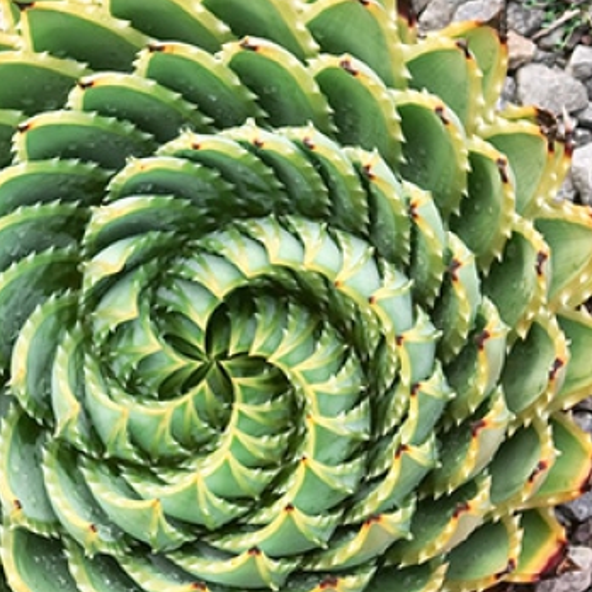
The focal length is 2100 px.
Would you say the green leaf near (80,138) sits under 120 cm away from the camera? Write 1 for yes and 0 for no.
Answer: 1
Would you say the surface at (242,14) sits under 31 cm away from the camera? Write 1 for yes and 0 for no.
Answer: 0
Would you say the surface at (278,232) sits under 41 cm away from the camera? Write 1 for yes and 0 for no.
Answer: 0
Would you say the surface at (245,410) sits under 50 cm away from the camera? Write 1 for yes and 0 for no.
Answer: 0
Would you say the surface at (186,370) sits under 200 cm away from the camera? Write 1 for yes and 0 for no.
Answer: 1
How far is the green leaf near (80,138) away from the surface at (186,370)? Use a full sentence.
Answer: A straight line from the green leaf near (80,138) to the surface at (186,370) would be 9.3 cm long.
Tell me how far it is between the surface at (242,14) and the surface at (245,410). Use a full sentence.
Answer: The surface at (242,14) and the surface at (245,410) sit about 14.1 cm from each other.
